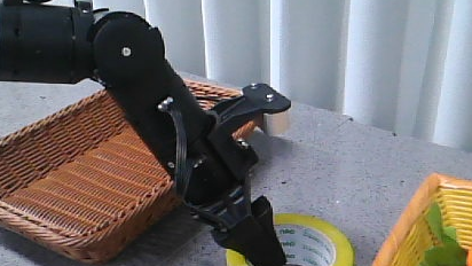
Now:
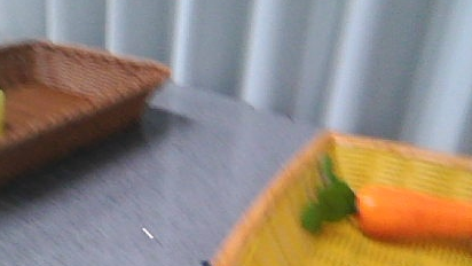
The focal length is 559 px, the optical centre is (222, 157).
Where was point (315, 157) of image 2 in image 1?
[422, 208]
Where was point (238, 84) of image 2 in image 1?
[336, 94]
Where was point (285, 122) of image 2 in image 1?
[387, 136]
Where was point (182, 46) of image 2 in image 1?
[278, 60]
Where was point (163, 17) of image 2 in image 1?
[257, 29]
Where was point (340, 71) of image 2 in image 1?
[444, 83]
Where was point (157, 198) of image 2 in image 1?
hidden
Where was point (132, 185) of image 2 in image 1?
hidden
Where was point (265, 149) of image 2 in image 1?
[368, 176]
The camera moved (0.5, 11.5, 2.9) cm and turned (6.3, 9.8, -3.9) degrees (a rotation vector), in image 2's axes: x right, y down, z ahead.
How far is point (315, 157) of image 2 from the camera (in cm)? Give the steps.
In image 1: (422, 208)
Lens distortion: small
Without the rotation = (422, 208) rotated by (-6.3, -9.8, 3.9) degrees = (316, 277)
Shift in y = 277 − 157 = 120 px
Pixels from centre = 277 − 157 = 120 px
Depth = (focal length × move down − pixels from centre × move ahead) ÷ shift = (559 × 11.5 − 120 × 2.9) ÷ 120 = (6428.5 − 348) ÷ 120 = 6080.5 ÷ 120 = 50.7 cm
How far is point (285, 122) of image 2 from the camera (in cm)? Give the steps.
In image 1: (387, 136)
Lens distortion: small
Without the rotation = (387, 136) rotated by (-6.3, -9.8, 3.9) degrees = (286, 205)
Shift in y = 205 − 122 = 83 px
Pixels from centre = 205 − 157 = 48 px
Depth = (focal length × move down − pixels from centre × move ahead) ÷ shift = (559 × 11.5 − 48 × 2.9) ÷ 83 = (6428.5 − 139.2) ÷ 83 = 6289.3 ÷ 83 = 75.8 cm
